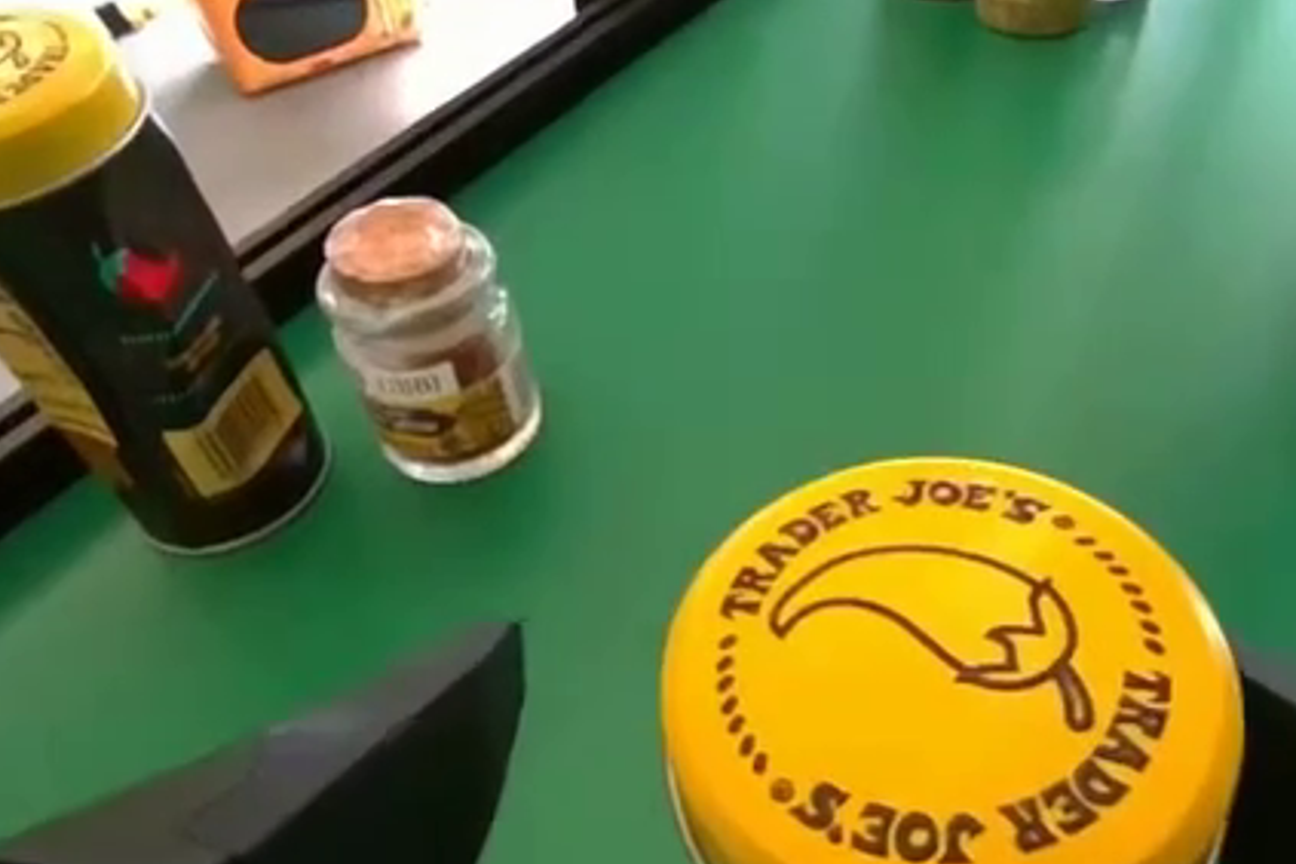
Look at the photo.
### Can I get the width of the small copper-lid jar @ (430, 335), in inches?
approx. 1.5 inches

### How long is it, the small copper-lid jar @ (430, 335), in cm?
approx. 6.7 centimeters

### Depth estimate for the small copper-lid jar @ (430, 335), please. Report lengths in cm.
approx. 21.5 centimeters

